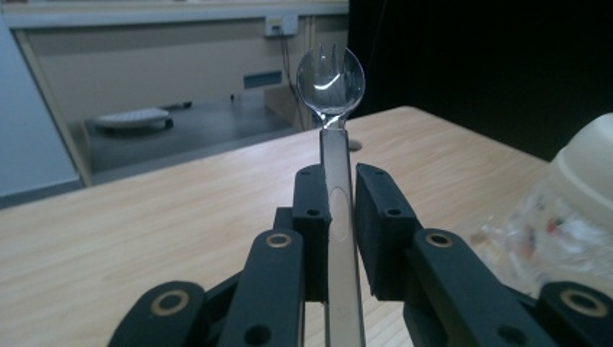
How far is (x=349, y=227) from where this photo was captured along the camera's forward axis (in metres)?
0.092

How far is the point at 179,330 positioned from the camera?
1.94 inches

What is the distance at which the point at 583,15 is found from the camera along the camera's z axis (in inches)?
35.70

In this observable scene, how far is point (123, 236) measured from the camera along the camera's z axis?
354 millimetres

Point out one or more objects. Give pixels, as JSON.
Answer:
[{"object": "clear plastic spork", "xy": [333, 80]}]

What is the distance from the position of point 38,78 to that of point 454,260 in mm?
1481

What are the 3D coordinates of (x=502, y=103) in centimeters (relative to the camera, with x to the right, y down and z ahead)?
(74.7, -26.9, 119.1)

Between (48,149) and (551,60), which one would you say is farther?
(48,149)

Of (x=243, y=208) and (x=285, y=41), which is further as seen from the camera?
(x=285, y=41)

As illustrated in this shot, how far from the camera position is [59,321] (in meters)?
0.268

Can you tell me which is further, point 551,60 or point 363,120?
point 551,60

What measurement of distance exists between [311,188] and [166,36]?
4.659ft

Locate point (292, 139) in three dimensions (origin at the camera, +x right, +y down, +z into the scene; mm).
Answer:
(-25, -62, 566)

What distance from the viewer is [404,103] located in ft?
5.438

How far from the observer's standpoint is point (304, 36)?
1.572 metres

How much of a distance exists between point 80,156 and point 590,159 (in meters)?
1.606

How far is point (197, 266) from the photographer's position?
322 mm

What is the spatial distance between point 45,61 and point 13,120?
0.796ft
